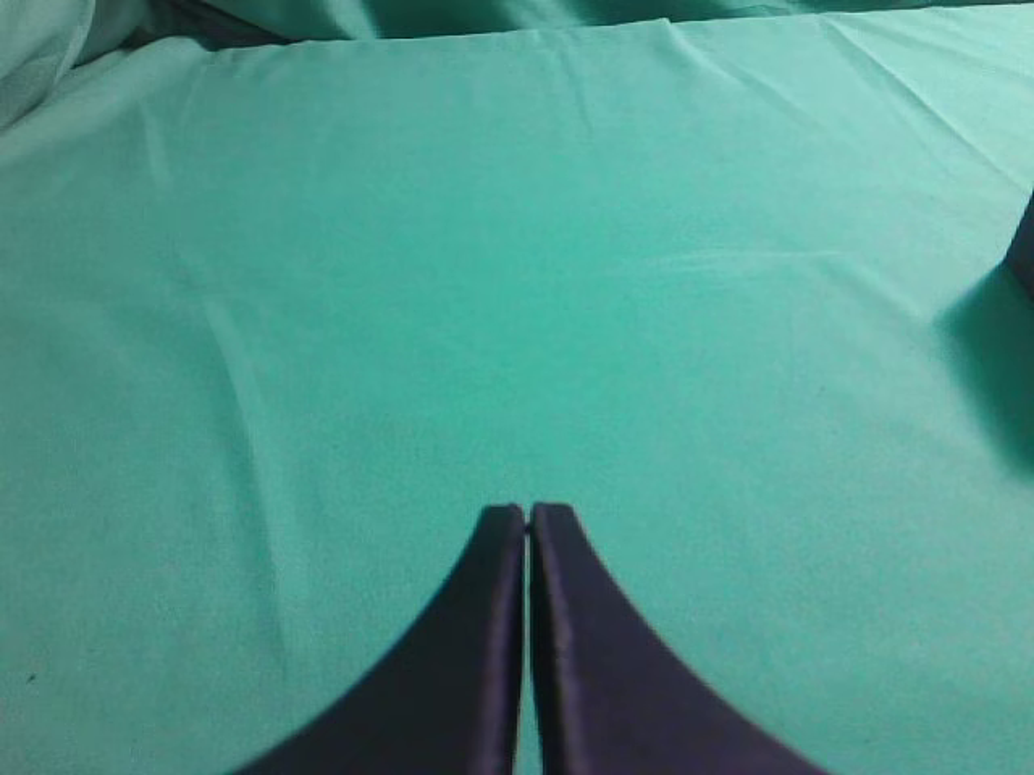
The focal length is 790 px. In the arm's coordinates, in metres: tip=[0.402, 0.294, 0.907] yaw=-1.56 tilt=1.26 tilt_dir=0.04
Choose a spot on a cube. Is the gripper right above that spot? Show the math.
Cube: pixel (1021, 246)
Spot straight below the gripper: below the image
Gap right in the image ≈ 0.222 m
Gap up in the image ≈ 0.250 m
Image right, in the arm's axes = (cos(yaw), sin(yaw)) = (cos(-1.56), sin(-1.56)) = (0.011, -1.000)
Image up, in the arm's axes = (-sin(yaw), cos(yaw)) = (1.000, 0.011)
Move = gap right × image right + gap up × image up = 0.222 × (0.011, -1.000) + 0.250 × (1.000, 0.011) = (0.252, -0.219) m
Goal = tip + move = (0.402, 0.294) + (0.252, -0.219) = (0.654, 0.075) m
Distance to move = √(0.252² + (-0.219)²) = 0.334 m
Lined up (within 0.02 m)? 0.334 ≥ 0.02, so no
